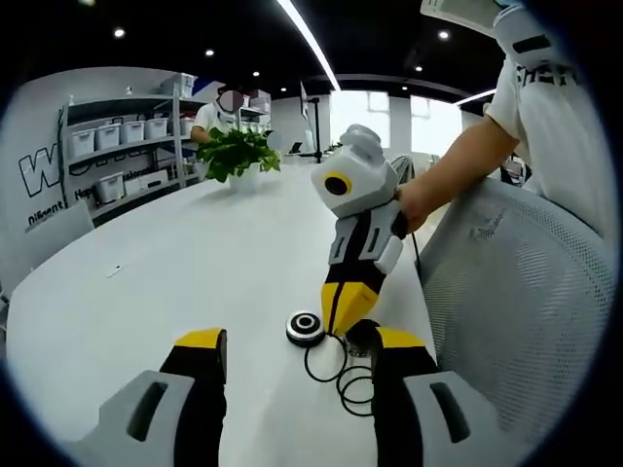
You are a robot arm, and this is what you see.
The camera sees the wheel at [304, 328] at a depth of 20 centimeters.
From the viewpoint of this photo, the surface at [351, 321] is 16 centimeters away.
The surface at [182, 104] lies at roughly 195 centimeters from the camera.
The distance of the surface at [409, 249] from the wheel at [304, 328] is about 28 centimeters.
The Euclidean distance from the surface at [182, 104] to the surface at [336, 109] measures 397 centimeters.
